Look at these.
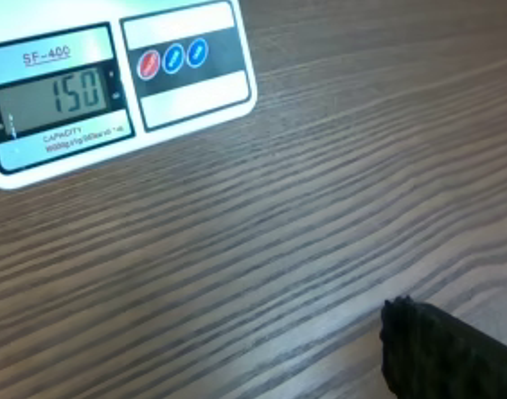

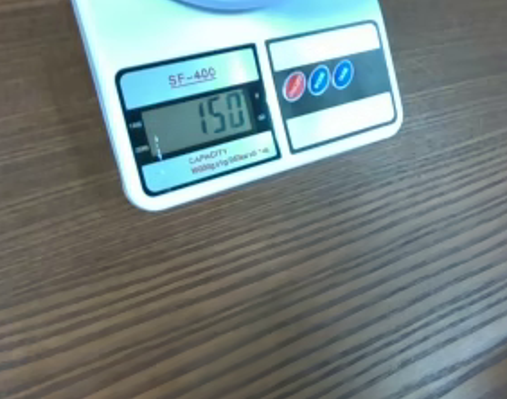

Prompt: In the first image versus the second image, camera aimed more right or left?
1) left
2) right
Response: 2

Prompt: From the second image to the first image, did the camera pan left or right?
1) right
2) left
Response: 1

